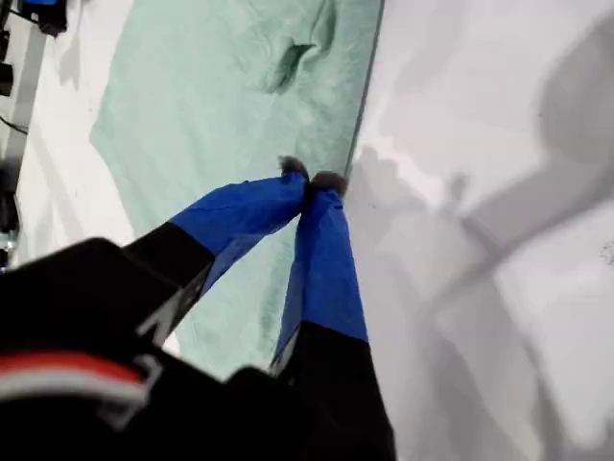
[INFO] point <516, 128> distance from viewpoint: 18 centimeters.
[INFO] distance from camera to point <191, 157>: 34 centimeters.
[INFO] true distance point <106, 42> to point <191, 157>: 21 centimeters.
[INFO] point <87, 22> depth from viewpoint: 50 centimeters.
